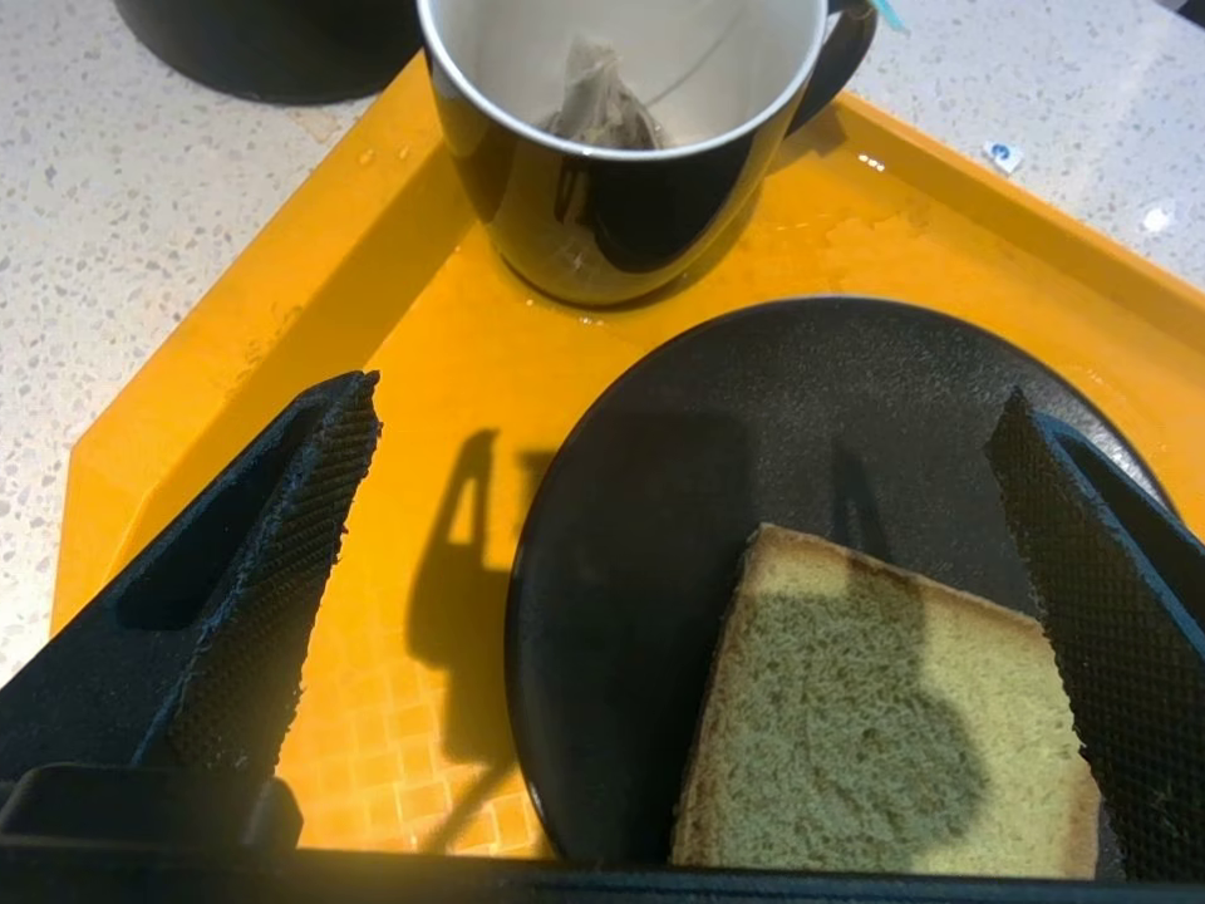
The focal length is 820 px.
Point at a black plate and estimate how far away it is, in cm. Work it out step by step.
Location: (801, 418)
Edges: (509, 707), (1028, 356)
Apparent span = sqrt((1028 - 509)^2 + (707 - 356)^2) = 627 px
Physical span ≈ 19.1 cm
Distance = focal length * physical span / apparent span = 820 * 19.1 / 627 = 25.0 cm
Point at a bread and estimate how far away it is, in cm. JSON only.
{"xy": [885, 764], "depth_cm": 20.9}
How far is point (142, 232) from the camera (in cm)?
25.8
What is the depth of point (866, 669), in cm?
21.6
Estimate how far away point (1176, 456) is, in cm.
27.9
